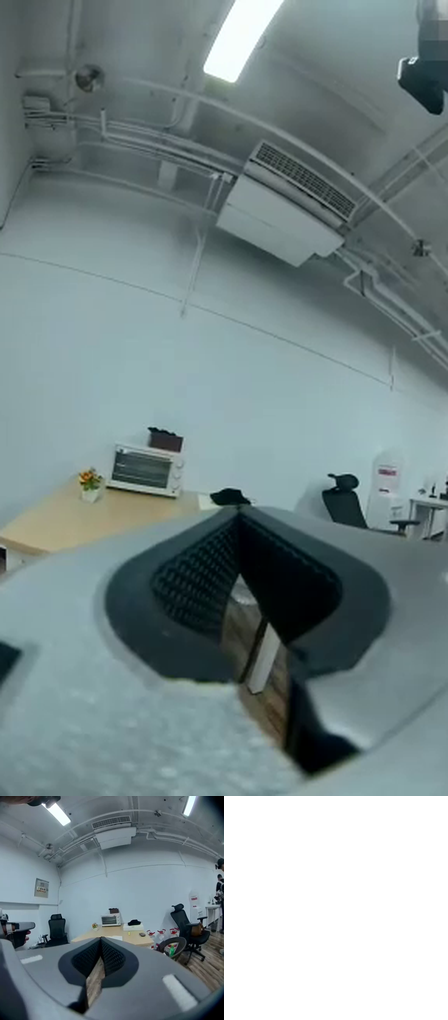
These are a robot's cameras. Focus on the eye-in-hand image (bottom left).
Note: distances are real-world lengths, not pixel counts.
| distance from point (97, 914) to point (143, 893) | 1.26 m. |
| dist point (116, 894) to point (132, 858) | 1.11 m. |
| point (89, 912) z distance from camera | 1.76 m. |
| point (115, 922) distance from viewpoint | 1.38 m. |
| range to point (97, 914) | 1.72 m. |
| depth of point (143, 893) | 1.53 m. |
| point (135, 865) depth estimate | 1.55 m. |
